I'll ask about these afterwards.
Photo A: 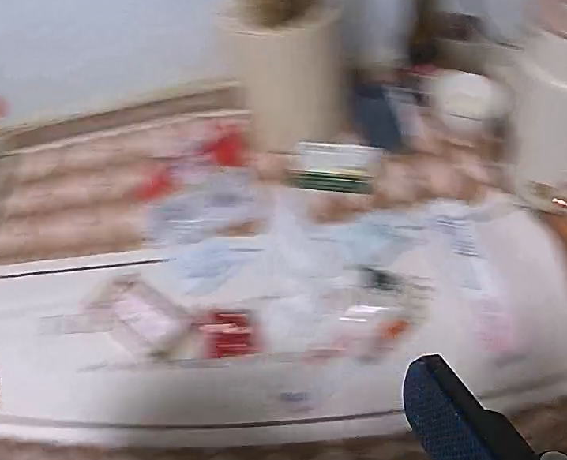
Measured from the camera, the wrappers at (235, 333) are 54.7 cm away.
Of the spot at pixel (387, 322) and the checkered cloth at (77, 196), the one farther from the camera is the checkered cloth at (77, 196).
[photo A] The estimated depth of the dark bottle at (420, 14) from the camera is 64.6 cm.
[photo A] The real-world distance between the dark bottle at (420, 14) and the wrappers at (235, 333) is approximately 51.3 cm.
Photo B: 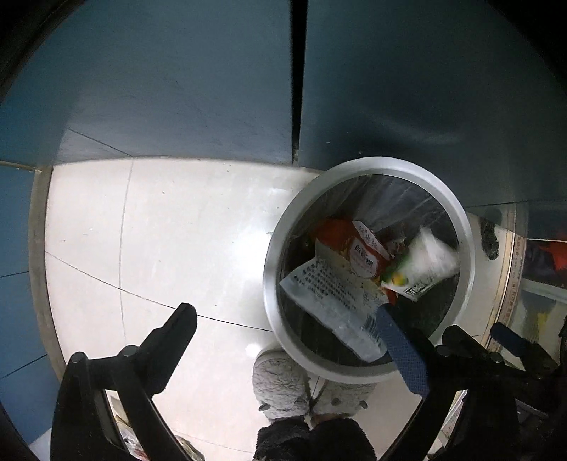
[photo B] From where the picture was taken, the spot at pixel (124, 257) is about 50.3 cm away.
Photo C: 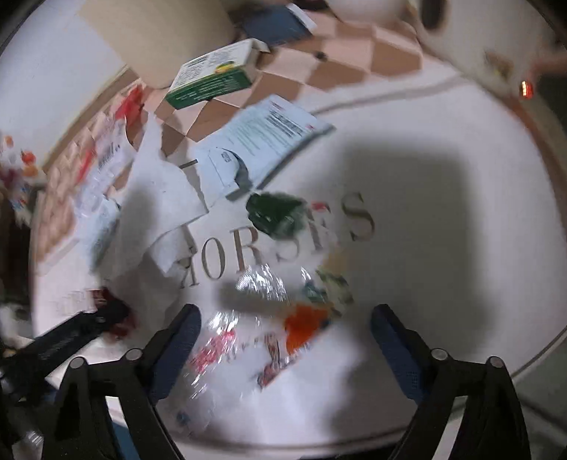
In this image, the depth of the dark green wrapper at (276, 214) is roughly 14.5 cm.
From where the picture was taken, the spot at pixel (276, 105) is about 17.2 cm away.
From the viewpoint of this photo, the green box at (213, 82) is 18.4 cm away.
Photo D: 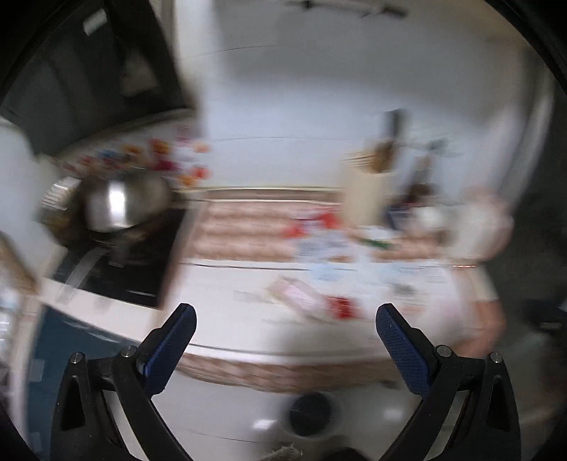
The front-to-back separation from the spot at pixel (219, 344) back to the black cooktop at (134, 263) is 14.2 cm.
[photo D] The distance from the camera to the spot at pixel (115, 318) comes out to 45.3 cm.
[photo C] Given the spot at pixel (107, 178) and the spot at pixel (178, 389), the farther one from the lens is the spot at pixel (107, 178).
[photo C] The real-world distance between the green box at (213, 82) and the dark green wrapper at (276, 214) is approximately 15.7 cm.
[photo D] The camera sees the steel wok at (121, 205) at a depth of 43.5 cm.
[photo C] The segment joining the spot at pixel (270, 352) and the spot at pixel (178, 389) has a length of 9.0 cm.
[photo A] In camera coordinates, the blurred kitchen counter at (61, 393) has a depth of 51.9 cm.
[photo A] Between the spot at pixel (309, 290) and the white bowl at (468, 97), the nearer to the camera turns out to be the spot at pixel (309, 290).
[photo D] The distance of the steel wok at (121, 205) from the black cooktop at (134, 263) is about 22.4 cm.
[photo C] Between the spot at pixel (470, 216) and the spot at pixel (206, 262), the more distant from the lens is the spot at pixel (206, 262).
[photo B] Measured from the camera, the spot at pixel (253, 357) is 50.8 cm away.
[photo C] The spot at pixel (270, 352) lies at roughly 12.3 cm from the camera.
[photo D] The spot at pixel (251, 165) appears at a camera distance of 72.7 cm.
